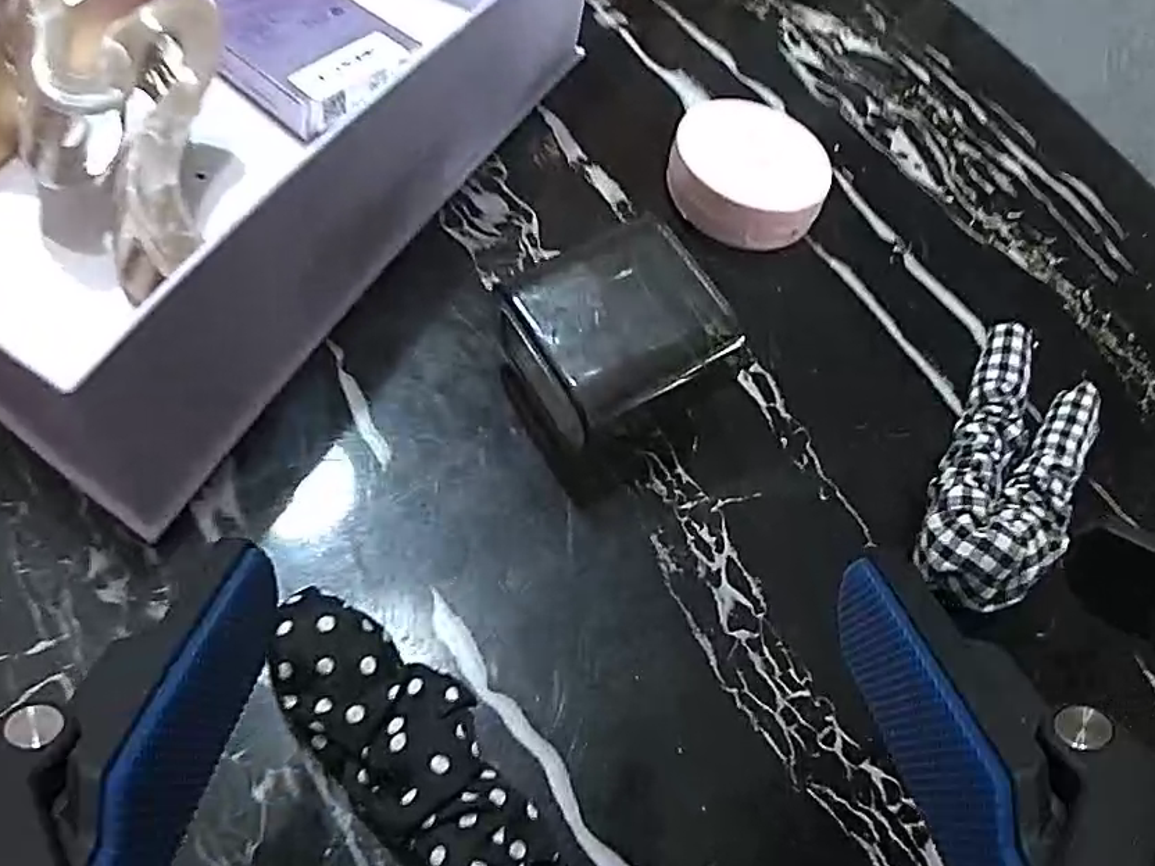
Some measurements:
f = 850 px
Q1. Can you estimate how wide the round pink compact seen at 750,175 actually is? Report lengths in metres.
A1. Just about 0.047 m.

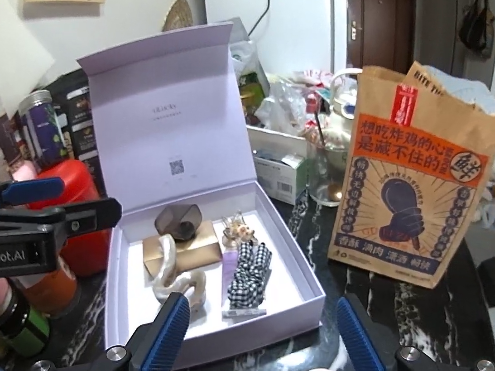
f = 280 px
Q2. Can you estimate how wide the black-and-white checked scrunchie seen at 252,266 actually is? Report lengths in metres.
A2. Just about 0.036 m.

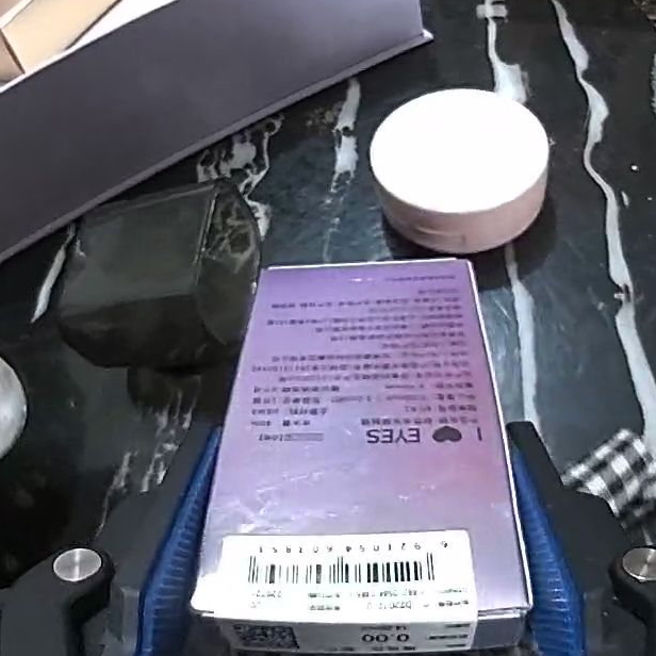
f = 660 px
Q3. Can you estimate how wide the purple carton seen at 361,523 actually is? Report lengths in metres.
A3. Just about 0.048 m.

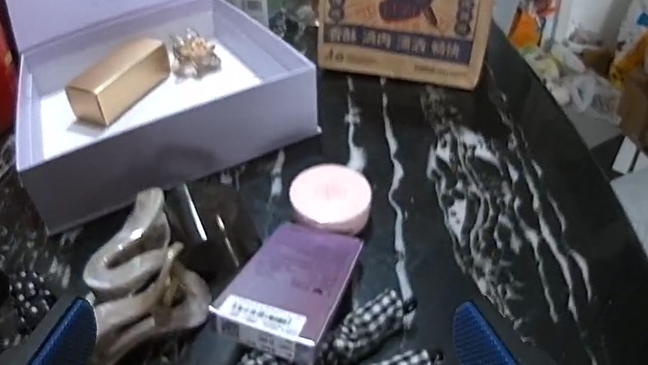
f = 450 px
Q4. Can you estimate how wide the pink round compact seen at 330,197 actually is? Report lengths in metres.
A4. Just about 0.050 m.

